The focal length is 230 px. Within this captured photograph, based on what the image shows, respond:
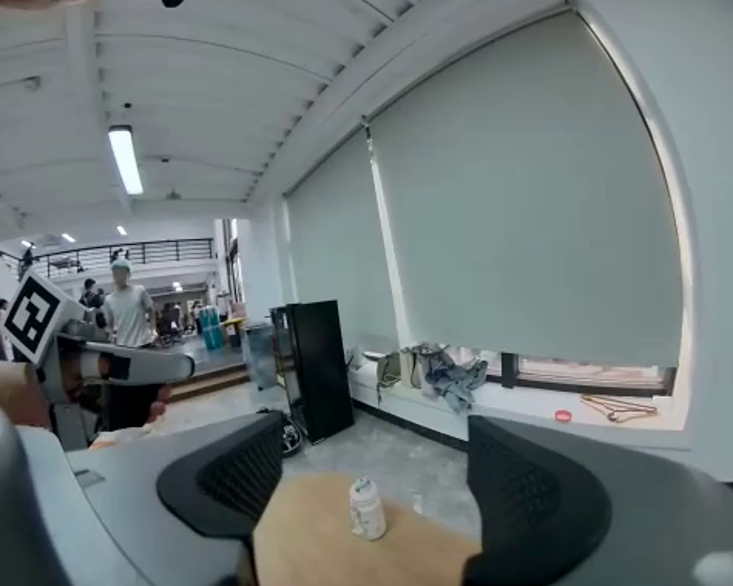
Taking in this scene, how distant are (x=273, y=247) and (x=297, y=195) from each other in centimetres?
81.3

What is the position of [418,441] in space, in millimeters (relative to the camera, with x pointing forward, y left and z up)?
(1432, -372, -1052)

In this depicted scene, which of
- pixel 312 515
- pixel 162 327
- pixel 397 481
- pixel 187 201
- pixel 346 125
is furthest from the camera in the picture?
pixel 162 327

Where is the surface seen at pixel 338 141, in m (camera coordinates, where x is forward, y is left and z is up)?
(2.090, 0.278, 1.529)

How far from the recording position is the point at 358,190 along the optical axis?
80.04 inches

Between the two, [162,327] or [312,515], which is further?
[162,327]

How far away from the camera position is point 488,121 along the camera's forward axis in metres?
1.095

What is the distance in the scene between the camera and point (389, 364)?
1.704 meters

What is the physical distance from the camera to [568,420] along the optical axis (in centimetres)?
78.3

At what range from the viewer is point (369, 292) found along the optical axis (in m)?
2.107

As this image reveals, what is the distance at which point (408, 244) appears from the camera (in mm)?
1694

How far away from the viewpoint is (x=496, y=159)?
1.115m

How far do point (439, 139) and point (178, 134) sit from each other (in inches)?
99.49

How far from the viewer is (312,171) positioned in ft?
8.449

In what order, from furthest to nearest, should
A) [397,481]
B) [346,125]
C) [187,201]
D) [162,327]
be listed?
[162,327], [187,201], [346,125], [397,481]

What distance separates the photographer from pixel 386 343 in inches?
79.68

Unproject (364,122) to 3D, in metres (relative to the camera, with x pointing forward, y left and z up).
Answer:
(1.831, 0.015, 1.542)

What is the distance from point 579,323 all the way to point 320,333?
160.2 centimetres

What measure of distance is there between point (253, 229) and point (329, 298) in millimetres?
2310

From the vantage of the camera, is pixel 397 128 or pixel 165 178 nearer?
pixel 397 128

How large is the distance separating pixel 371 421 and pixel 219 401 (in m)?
1.996

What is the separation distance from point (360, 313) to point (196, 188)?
314.0 centimetres

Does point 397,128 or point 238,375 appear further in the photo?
point 238,375
